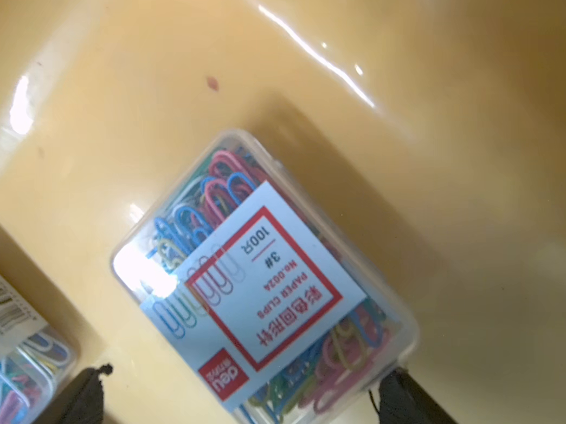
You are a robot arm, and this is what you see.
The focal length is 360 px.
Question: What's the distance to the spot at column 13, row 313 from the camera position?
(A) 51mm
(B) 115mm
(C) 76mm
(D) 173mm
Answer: B

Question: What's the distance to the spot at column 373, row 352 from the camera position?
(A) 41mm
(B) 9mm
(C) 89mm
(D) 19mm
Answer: C

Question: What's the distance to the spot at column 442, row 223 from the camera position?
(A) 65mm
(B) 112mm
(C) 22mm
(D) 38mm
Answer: B

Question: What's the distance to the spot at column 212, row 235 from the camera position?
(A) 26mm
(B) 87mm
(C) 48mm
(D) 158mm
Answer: B

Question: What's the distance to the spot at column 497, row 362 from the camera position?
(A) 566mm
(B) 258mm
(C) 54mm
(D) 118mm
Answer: D

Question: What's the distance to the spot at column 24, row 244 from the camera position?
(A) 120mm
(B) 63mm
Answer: A

